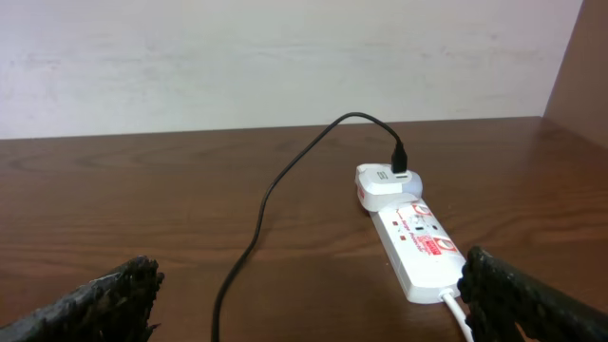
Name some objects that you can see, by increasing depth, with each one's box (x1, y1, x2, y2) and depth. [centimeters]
1. white power strip: [355, 164, 472, 341], 27.1 cm
2. black USB cable: [211, 112, 408, 342], 35.0 cm

